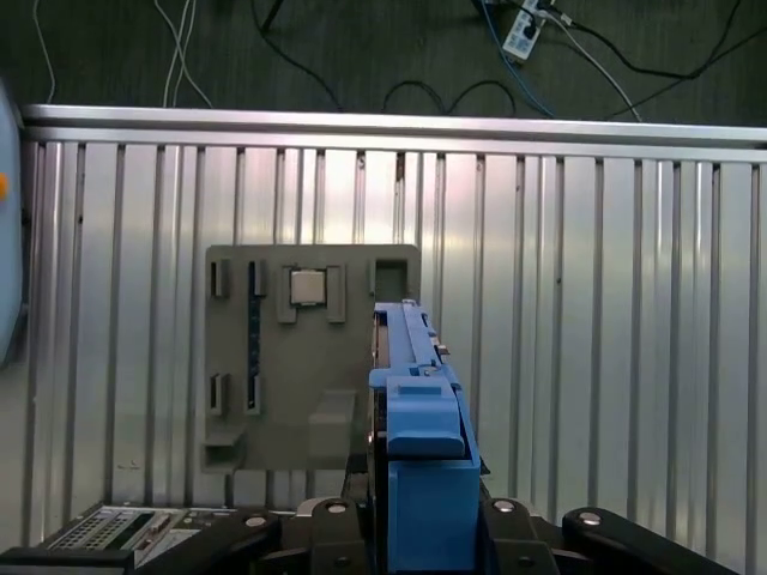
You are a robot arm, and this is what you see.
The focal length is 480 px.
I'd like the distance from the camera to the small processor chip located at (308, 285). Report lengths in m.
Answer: 0.454 metres
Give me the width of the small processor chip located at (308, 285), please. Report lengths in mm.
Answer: 33 millimetres
